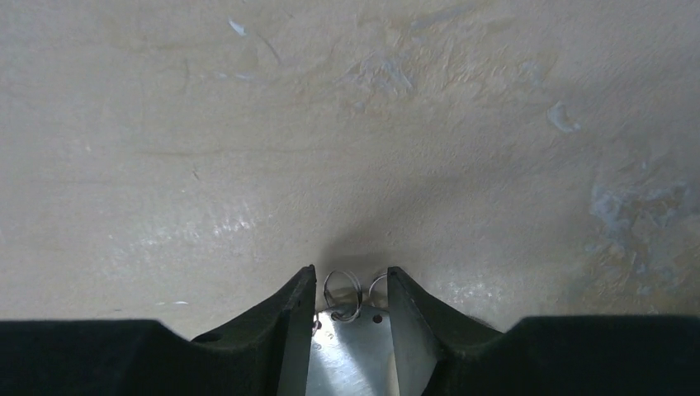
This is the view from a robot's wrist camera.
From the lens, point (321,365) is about 16.6 cm away.
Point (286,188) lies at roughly 15.5 cm from the camera.
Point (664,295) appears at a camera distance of 15.7 cm.
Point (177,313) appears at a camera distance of 16.6 cm.
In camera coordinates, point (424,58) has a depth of 14.5 cm.
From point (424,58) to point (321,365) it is 14.3 cm.
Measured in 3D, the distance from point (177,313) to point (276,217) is 6.7 cm.
